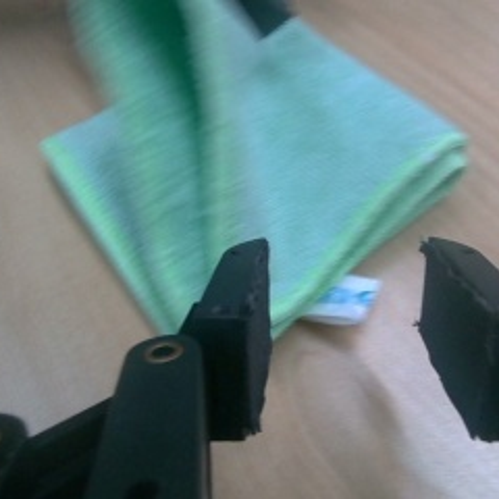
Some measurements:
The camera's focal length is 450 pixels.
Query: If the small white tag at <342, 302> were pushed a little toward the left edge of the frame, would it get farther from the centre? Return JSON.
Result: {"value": "no"}
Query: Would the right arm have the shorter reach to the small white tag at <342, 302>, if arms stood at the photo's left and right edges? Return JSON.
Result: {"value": "yes"}
